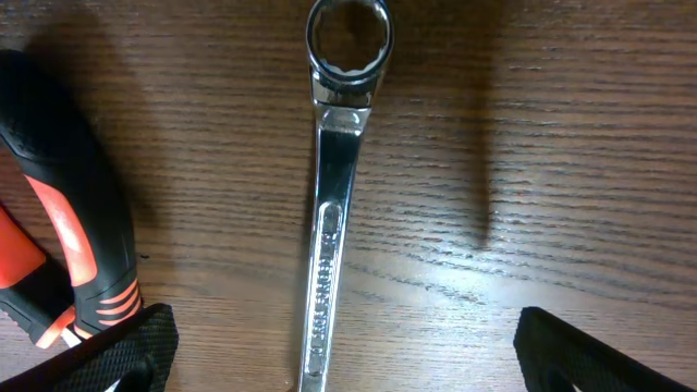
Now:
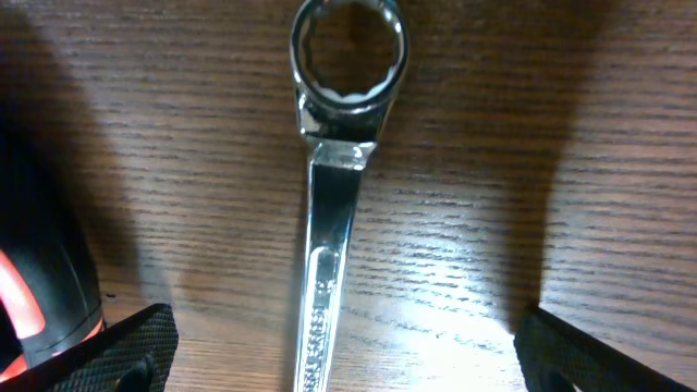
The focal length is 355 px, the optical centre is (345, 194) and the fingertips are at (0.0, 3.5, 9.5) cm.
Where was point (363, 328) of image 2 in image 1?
[363, 282]
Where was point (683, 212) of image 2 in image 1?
[620, 170]
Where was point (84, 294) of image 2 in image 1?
[126, 251]
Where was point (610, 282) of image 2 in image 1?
[569, 234]
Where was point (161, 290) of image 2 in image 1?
[189, 250]
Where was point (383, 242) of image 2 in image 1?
[379, 201]
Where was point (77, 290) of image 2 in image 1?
[122, 246]
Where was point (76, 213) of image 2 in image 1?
[121, 182]
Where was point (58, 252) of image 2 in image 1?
[107, 216]
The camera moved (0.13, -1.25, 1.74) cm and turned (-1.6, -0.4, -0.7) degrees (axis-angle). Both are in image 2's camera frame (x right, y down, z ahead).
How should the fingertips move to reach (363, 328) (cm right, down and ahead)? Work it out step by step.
In image 1: (363, 282)
Lens distortion: small
Without the rotation = (363, 282) rotated by (1.6, 0.4, 0.7) degrees = (364, 272)
Shift in y = 272 - 328 = -56 px
Pixels from centre = 272 - 194 = 78 px
Depth = (focal length * move down - pixels from centre * move ahead) / shift = (355 * (-1.25) - 78 * 1.74) / (-56) = (-443.75 - 135.72) / (-56) = -579.47 / (-56) = 10.3 cm
Right of the camera = (x - centre x) * depth / focal length = (363 - 345) * 10.3 / 355 = 0.5 cm
Down from the camera = (y - centre y) * depth / focal length = (328 - 194) * 10.3 / 355 = 3.9 cm
From the fingertips = (right, down, depth) - fingertips = (0.5, 3.9, 10.3) - (0.0, 3.5, 9.5) = (0.5, 0.4, 0.8) cm
Would closing now pinch that exact spot? maybe
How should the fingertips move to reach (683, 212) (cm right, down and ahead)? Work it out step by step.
In image 1: (620, 170)
Lens distortion: small
Without the rotation = (620, 170) rotated by (1.6, 0.4, 0.7) degrees = (625, 163)
Shift in x = 625 - 683 = -58 px
Pixels from centre = 625 - 345 = 280 px
Depth = (focal length * move right - pixels from centre * move ahead) / shift = (355 * 0.13 - 280 * 1.74) / (-58) = (46.15 - 487.2) / (-58) = -441.05 / (-58) = 7.6 cm
Right of the camera = (x - centre x) * depth / focal length = (683 - 345) * 7.6 / 355 = 7.2 cm
Down from the camera = (y - centre y) * depth / focal length = (212 - 194) * 7.6 / 355 = 0.4 cm
From the fingertips = (right, down, depth) - fingertips = (7.2, 0.4, 7.6) - (0.0, 3.5, 9.5) = (7.2, -3.1, -1.9) cm
Would closing now pinch that exact spot? no
